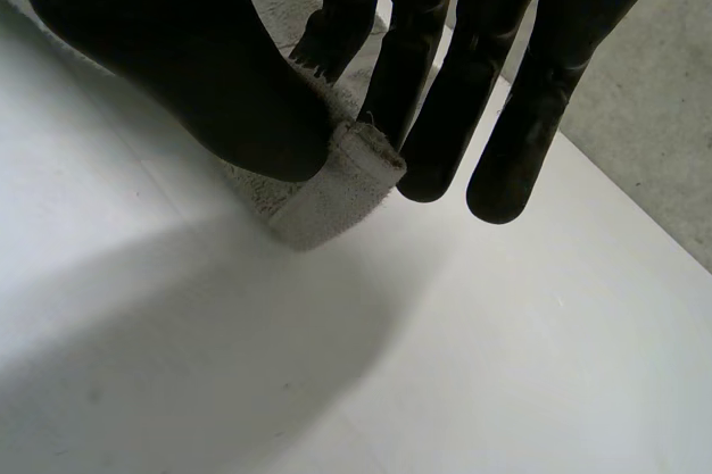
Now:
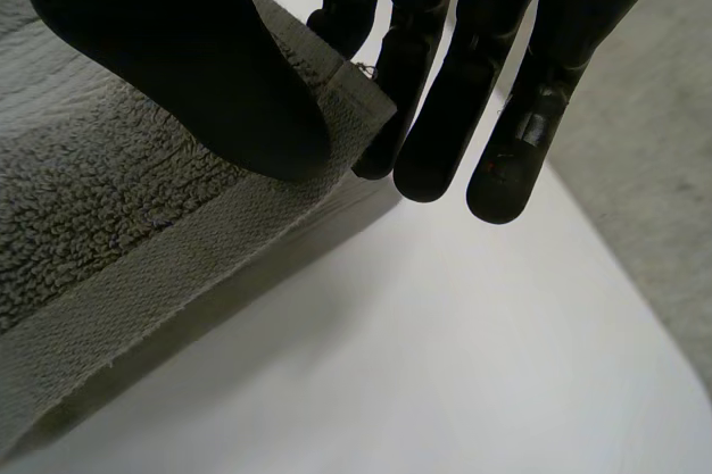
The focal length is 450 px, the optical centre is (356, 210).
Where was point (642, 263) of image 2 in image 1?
[687, 224]
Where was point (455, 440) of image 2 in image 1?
[580, 406]
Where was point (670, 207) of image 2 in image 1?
[705, 164]
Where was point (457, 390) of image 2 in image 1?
[567, 358]
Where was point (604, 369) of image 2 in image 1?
[686, 329]
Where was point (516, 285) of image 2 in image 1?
[585, 256]
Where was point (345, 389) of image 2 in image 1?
[470, 365]
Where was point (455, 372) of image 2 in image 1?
[559, 341]
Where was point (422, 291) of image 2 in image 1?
[507, 268]
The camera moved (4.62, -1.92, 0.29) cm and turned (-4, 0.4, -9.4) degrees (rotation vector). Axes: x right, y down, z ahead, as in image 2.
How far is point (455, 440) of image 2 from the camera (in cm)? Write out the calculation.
Match in image 1: (580, 406)
Lens distortion: small
Without the rotation = (580, 406) rotated by (4, -0.4, 9.4) degrees = (538, 401)
Shift in x = 538 − 455 = 83 px
Pixels from centre = 538 − 356 = 182 px
Depth = (focal length × move right − pixels from centre × move ahead) ÷ shift = (450 × 4.62 − 182 × 0.29) ÷ 83 = (2079 − 52.78) ÷ 83 = 2026.22 ÷ 83 = 24.4 cm
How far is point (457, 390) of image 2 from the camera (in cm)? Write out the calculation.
Match in image 1: (567, 358)
Lens distortion: small
Without the rotation = (567, 358) rotated by (4, -0.4, 9.4) degrees = (535, 355)
Shift in x = 535 − 457 = 78 px
Pixels from centre = 535 − 356 = 179 px
Depth = (focal length × move right − pixels from centre × move ahead) ÷ shift = (450 × 4.62 − 179 × 0.29) ÷ 78 = (2079 − 51.91) ÷ 78 = 2027.09 ÷ 78 = 26.0 cm
